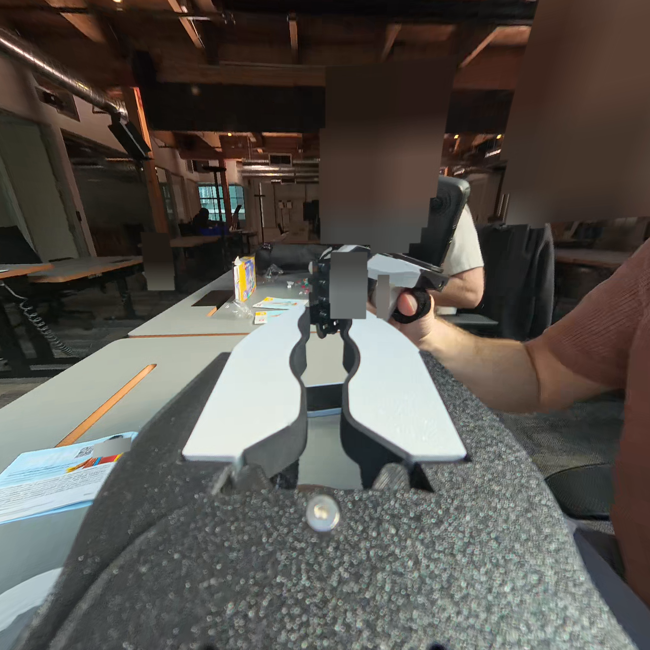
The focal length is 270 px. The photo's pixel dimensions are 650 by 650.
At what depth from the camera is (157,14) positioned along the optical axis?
277.3cm

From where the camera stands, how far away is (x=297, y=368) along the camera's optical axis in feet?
0.324

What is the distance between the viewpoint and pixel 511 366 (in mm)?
357

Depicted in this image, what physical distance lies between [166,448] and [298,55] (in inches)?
221.64

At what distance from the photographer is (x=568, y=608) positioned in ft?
0.136

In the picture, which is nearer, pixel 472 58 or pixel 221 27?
pixel 221 27

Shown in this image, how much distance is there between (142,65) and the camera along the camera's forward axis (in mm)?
3829

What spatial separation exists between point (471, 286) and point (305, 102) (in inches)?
190.83

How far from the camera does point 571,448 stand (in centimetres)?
130.0

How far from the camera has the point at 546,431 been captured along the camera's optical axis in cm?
140.8

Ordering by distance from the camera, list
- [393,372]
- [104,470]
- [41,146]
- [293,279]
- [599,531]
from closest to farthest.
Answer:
[393,372] → [104,470] → [599,531] → [293,279] → [41,146]

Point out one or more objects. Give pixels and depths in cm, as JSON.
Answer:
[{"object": "grey table", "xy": [88, 372], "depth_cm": 54.9}]

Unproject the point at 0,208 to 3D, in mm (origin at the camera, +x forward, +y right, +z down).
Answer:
(3525, -4199, -1512)

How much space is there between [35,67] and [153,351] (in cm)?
464.4

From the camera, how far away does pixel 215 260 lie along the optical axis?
490.7 cm

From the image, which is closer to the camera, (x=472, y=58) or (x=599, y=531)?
(x=599, y=531)

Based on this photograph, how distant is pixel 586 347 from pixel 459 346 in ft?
0.455

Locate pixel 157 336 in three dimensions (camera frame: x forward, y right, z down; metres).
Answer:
(0.724, -0.446, 0.031)
